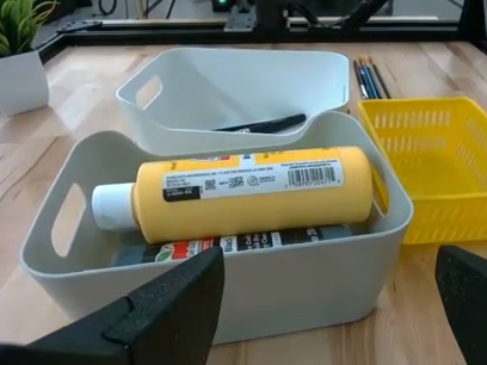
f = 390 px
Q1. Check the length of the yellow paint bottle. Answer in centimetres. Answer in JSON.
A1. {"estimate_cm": 16.5}

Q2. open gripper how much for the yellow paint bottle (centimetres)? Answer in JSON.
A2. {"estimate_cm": 4.6}

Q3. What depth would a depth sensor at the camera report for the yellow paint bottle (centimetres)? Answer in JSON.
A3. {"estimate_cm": 22.2}

